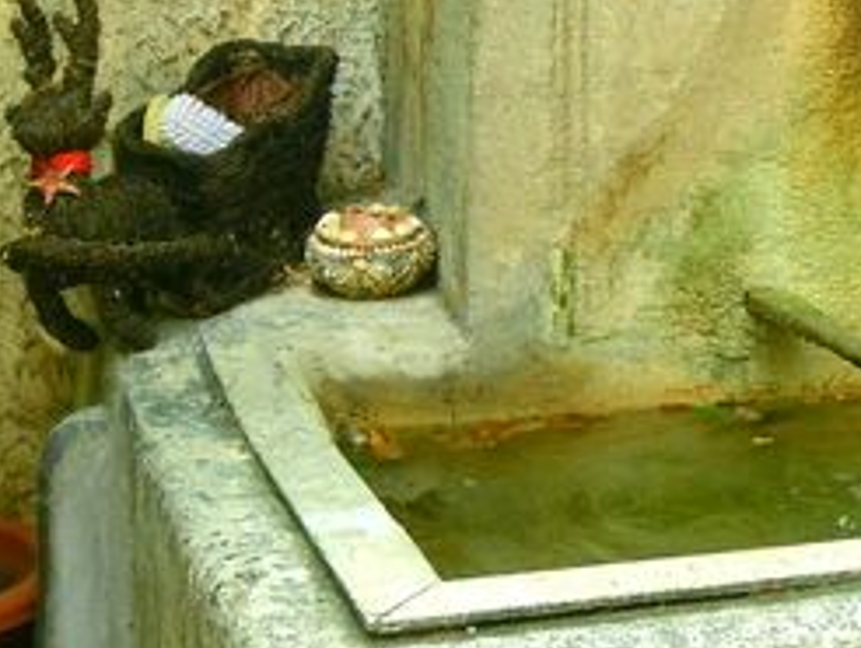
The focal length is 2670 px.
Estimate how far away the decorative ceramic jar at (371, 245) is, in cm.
352.1
